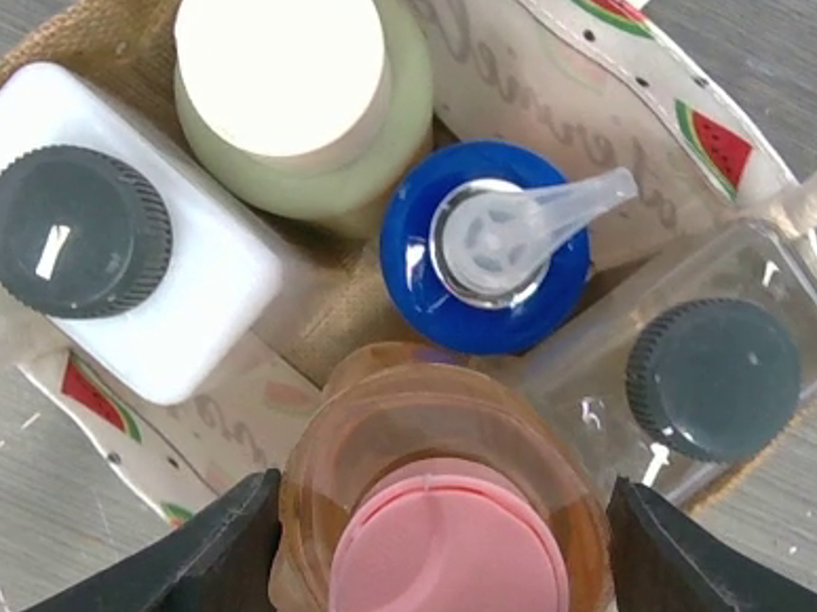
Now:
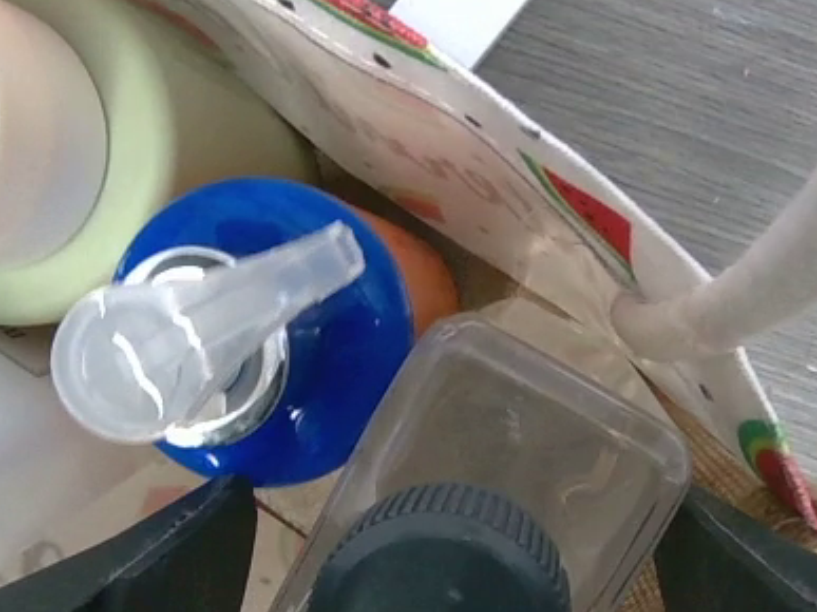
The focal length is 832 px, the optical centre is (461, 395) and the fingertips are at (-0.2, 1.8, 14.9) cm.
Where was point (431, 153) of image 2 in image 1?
[573, 119]
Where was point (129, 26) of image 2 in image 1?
[408, 18]
